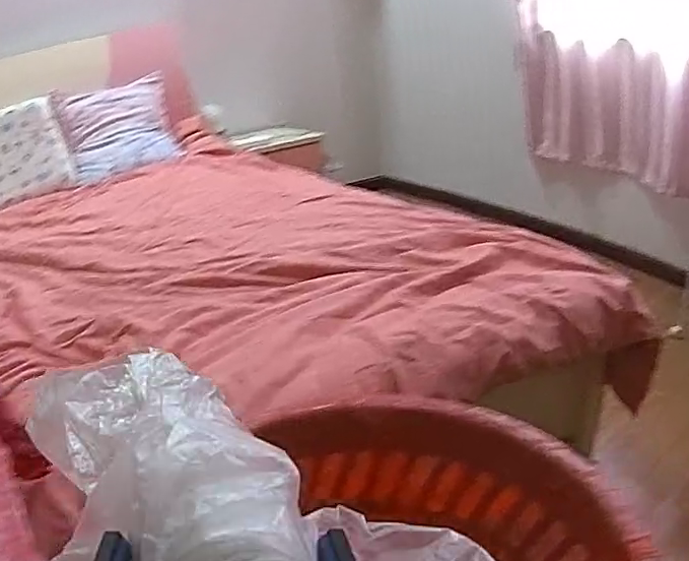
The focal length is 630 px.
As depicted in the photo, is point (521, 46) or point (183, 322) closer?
point (183, 322)

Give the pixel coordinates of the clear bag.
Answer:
[198,539]

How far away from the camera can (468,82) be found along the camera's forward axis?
2821mm

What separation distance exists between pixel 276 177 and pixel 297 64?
1300mm

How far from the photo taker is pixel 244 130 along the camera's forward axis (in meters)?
2.897

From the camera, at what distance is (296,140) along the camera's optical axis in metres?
2.653

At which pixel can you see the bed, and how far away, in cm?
(229,264), 129.3 cm

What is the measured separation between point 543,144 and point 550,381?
170.7 cm

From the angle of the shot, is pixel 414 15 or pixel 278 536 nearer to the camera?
pixel 278 536

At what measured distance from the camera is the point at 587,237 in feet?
8.394

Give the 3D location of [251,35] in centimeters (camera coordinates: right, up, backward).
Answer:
(-39.1, 117.5, -279.0)

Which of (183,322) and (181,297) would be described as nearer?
(183,322)

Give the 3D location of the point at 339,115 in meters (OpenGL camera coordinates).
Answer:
(-0.004, 0.870, -3.225)

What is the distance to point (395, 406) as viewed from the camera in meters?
0.362

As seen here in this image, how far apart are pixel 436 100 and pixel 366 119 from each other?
0.470m

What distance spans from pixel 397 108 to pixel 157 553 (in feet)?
10.765

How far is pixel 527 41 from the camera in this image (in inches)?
95.14

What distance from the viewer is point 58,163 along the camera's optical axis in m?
2.089

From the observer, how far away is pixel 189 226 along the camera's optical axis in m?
1.589
